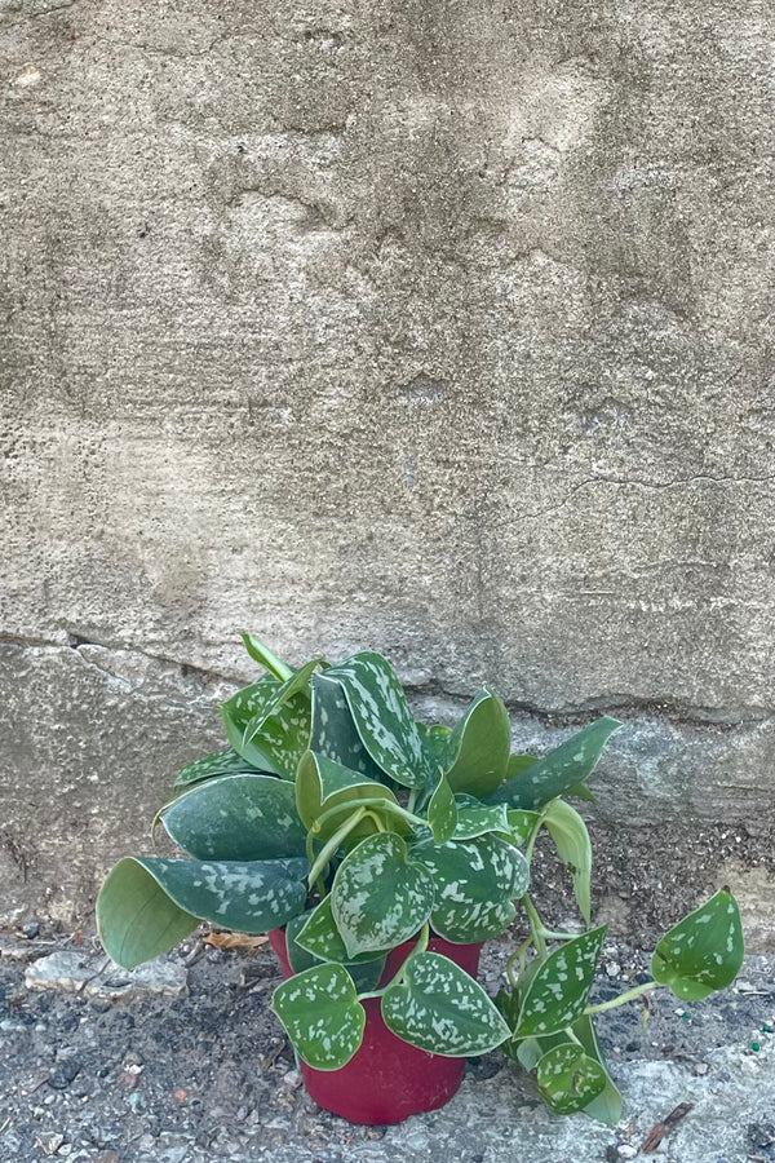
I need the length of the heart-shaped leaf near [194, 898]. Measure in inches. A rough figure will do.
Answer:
About 4 in.
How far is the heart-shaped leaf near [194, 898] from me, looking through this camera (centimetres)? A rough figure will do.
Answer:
That's 75 cm.
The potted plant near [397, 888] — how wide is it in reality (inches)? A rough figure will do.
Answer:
Close to 10 in.
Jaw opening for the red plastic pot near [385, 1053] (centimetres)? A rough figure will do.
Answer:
About 10 cm across.
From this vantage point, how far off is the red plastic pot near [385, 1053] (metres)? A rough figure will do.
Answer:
Close to 0.80 m.
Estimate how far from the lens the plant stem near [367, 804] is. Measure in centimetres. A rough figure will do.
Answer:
76 cm, roughly.
